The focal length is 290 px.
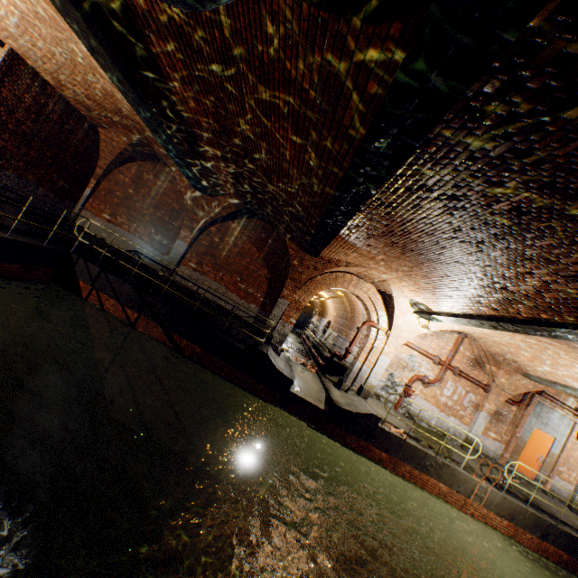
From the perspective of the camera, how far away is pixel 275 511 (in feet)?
32.5

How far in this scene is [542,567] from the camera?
33.9 ft

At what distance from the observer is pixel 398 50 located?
2.41 m

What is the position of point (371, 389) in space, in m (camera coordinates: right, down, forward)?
(3.55, 4.32, 12.40)

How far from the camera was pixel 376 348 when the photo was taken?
12555 mm

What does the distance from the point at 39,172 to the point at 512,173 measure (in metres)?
13.4

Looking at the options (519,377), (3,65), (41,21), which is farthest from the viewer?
(519,377)

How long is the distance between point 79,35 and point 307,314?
39.2 meters

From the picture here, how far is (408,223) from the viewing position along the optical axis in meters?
5.58

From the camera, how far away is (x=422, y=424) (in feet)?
41.0

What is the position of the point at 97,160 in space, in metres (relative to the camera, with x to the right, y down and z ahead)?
(-7.97, -5.37, 12.05)

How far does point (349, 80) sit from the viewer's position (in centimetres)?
306

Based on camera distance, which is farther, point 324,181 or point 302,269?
point 302,269

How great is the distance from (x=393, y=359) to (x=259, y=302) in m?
6.36

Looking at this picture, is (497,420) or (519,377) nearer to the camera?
(519,377)

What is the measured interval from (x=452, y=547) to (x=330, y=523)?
4.40 metres

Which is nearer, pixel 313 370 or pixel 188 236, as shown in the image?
pixel 188 236

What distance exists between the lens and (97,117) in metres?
10.3

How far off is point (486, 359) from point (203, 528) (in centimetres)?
1249

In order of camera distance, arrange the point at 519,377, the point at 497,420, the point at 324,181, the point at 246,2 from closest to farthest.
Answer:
the point at 246,2, the point at 324,181, the point at 519,377, the point at 497,420

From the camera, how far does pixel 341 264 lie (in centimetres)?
1128

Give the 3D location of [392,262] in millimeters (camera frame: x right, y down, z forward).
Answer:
(3086, -795, 8625)

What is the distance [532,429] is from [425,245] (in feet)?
40.0
